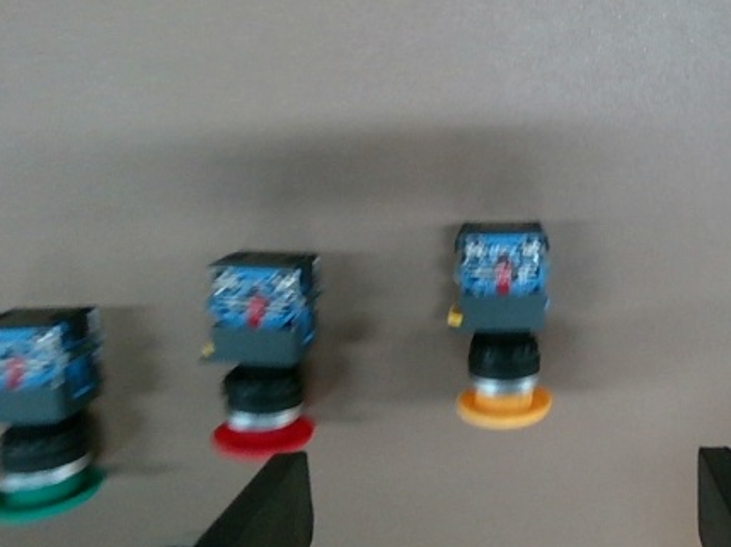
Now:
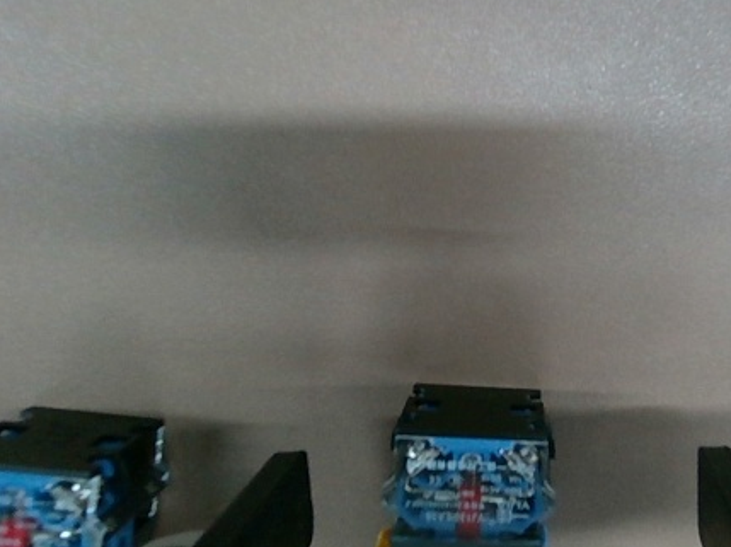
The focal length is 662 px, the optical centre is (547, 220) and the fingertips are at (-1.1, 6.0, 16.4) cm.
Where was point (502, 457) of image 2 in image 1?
[519, 247]
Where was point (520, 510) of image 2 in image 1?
[531, 277]
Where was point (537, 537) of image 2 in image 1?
[542, 294]
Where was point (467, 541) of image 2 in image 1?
[503, 296]
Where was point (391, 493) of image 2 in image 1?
[457, 273]
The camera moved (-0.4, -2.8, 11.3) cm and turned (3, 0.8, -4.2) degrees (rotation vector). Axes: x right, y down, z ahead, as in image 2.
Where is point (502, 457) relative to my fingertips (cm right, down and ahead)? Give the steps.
Match in image 1: (519, 247)
Lens distortion: small
Without the rotation = (519, 247) rotated by (-3, -0.8, 4.2) degrees = (506, 279)
Parallax in y = 279 - 457 = -178 px
Pixels from centre = 279 - 220 = 59 px
Depth = (focal length * move down - pixels from centre * move ahead) / parallax = (662 * (-2.8) - 59 * 11.3) / (-178) = (-1853.6 - 666.7) / (-178) = -2520.3 / (-178) = 14.2 cm
Right of the camera = (x - centre x) * depth / focal length = (502 - 547) * 14.2 / 662 = -1.0 cm
Down from the camera = (y - centre y) * depth / focal length = (457 - 220) * 14.2 / 662 = 5.1 cm
Offset = (right, down, depth) - fingertips = (-1.0, 5.1, 14.2) - (-1.1, 6.0, 16.4) = (0.1, -0.9, -2.2) cm
Would the fingertips close on that exact spot? maybe
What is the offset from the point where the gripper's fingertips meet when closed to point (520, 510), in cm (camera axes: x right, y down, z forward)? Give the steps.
Match in image 1: (531, 277)
Lens distortion: small
Without the rotation = (531, 277) rotated by (-3, -0.8, 4.2) degrees = (516, 310)
Parallax in y = 310 - 510 = -200 px
Pixels from centre = 310 - 220 = 90 px
Depth = (focal length * move down - pixels from centre * move ahead) / parallax = (662 * (-2.8) - 90 * 11.3) / (-200) = (-1853.6 - 1017) / (-200) = -2870.6 / (-200) = 14.4 cm
Right of the camera = (x - centre x) * depth / focal length = (520 - 547) * 14.4 / 662 = -0.6 cm
Down from the camera = (y - centre y) * depth / focal length = (510 - 220) * 14.4 / 662 = 6.3 cm
Offset = (right, down, depth) - fingertips = (-0.6, 6.3, 14.4) - (-1.1, 6.0, 16.4) = (0.5, 0.3, -2.0) cm
Would the fingertips close on that exact spot? yes
